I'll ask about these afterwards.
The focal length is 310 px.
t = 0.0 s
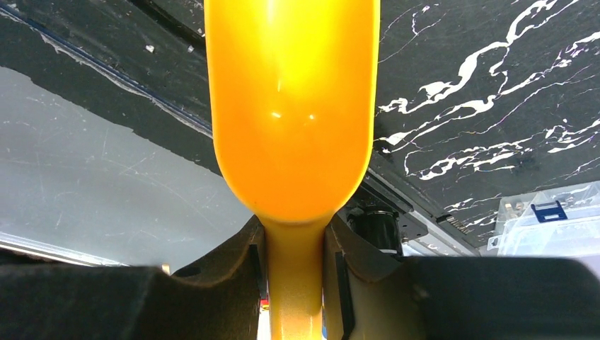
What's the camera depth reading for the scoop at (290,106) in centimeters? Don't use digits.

twelve centimetres

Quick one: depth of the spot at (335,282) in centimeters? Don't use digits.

eight centimetres

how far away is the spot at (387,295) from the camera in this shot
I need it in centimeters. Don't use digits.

five centimetres

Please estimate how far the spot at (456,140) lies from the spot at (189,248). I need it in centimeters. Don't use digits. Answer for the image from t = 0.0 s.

forty-four centimetres

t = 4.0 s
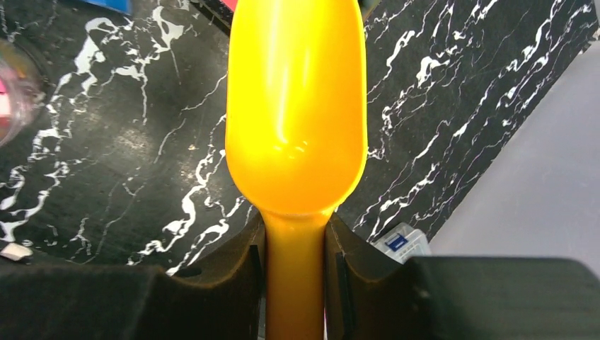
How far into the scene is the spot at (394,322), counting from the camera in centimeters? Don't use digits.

five centimetres

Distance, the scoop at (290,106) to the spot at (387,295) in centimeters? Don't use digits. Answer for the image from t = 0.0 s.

nine centimetres

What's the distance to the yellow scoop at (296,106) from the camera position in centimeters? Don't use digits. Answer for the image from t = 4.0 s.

twelve centimetres

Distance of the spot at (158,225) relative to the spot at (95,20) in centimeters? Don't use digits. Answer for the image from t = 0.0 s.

thirty-one centimetres

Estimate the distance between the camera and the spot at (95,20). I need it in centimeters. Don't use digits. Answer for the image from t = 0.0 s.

twenty-one centimetres

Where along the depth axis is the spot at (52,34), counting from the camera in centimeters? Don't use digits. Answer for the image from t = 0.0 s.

twenty-one centimetres

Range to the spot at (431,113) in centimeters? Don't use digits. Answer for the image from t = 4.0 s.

forty-three centimetres

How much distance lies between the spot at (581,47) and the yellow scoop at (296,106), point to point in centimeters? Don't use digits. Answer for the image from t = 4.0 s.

sixty-four centimetres

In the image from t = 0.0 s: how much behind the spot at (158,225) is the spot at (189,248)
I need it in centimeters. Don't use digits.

seven centimetres

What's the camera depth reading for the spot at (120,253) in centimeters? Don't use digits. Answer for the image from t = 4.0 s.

thirty-two centimetres

